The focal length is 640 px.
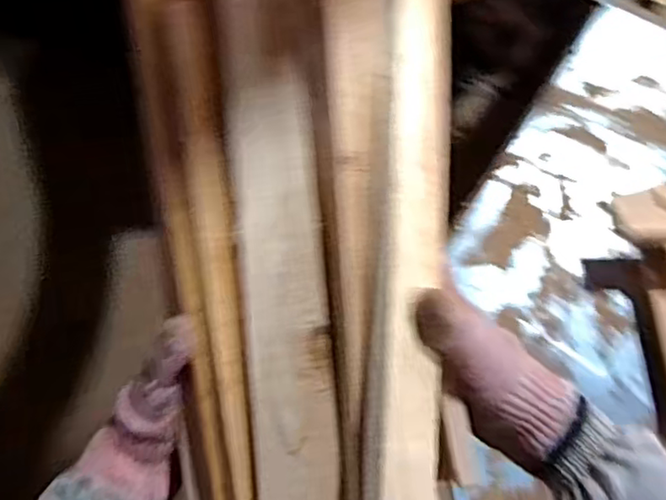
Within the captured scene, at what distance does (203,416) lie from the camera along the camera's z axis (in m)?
0.415

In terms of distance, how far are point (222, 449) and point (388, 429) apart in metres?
0.111

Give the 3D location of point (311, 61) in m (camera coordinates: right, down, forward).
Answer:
(-0.015, -0.128, 0.424)

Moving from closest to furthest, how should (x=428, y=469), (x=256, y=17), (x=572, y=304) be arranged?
(x=428, y=469), (x=256, y=17), (x=572, y=304)

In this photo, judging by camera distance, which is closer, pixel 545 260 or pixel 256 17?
pixel 256 17

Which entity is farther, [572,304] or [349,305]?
[572,304]

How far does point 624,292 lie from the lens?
841 millimetres

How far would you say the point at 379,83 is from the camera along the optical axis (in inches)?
16.04

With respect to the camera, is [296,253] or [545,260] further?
[545,260]

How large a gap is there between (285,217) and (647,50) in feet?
2.721

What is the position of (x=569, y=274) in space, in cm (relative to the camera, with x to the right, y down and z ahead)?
(31.9, 3.1, 86.1)

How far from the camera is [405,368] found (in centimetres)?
37.8

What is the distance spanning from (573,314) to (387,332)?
1.789 ft

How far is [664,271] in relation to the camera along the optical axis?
80.3 cm

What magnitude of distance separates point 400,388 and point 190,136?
210 millimetres

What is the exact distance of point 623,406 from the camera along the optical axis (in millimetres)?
797

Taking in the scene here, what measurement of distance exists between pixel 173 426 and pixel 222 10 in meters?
0.281

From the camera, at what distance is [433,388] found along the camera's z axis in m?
0.395

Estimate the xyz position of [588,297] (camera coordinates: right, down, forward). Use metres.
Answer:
(0.339, 0.061, 0.849)

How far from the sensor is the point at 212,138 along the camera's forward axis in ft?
1.386

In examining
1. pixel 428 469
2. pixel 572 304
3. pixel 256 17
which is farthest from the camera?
pixel 572 304

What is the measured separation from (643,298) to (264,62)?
0.633 meters

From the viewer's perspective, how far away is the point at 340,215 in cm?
39.4
